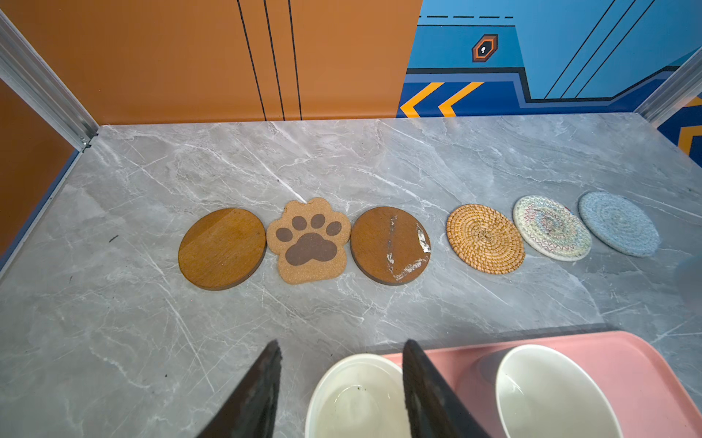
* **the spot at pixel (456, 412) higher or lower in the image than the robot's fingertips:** Lower.
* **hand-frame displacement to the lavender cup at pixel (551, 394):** 18.8cm to the right / 14.4cm down / 6.5cm forward.
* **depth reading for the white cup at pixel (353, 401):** 24.4cm.
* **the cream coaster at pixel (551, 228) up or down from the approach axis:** Down.
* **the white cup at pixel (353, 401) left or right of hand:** Right.
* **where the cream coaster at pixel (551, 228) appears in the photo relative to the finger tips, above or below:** Above.
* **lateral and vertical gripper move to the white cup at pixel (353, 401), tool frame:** 1.3cm to the right / 17.7cm down.
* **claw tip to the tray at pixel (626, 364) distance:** 38.2cm.
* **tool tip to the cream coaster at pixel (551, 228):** 41.4cm.
